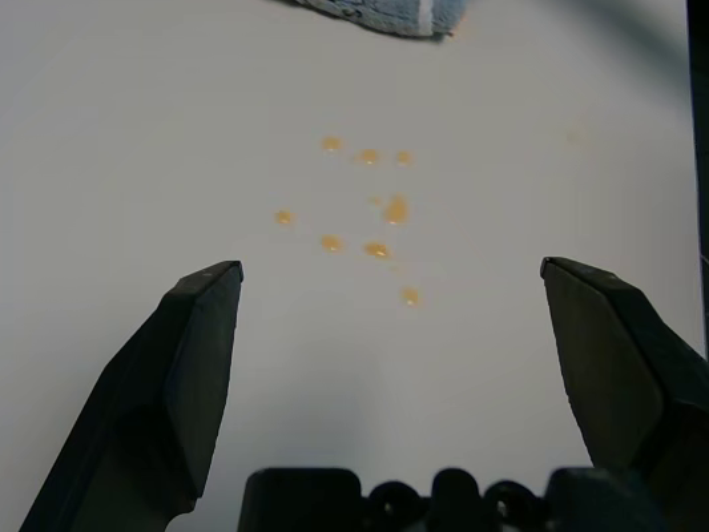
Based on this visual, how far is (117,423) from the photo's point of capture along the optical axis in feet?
0.229

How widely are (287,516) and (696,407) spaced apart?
0.057 m

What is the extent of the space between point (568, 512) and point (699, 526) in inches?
1.24

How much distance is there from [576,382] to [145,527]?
0.267 ft

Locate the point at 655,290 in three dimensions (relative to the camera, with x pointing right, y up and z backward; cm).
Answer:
(16.8, -1.4, -29.2)

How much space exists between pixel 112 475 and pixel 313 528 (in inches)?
1.14

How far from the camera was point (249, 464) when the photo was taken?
0.199 meters

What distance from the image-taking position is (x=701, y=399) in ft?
0.240

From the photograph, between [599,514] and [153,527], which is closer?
[599,514]

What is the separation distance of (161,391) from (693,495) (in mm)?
77

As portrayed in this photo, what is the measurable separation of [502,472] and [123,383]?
185mm

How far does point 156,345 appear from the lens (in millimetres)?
84

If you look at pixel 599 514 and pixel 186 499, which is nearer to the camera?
pixel 599 514

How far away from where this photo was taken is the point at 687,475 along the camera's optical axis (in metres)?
0.075

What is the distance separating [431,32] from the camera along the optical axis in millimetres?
371

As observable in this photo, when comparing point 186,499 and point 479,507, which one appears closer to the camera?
point 479,507

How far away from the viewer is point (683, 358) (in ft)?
0.266

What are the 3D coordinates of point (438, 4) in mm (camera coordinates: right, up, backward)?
(61, 190, -377)

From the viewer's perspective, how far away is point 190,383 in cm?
8.5

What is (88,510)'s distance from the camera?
6.3 cm

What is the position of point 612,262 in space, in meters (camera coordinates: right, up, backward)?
(0.146, 0.002, -0.297)
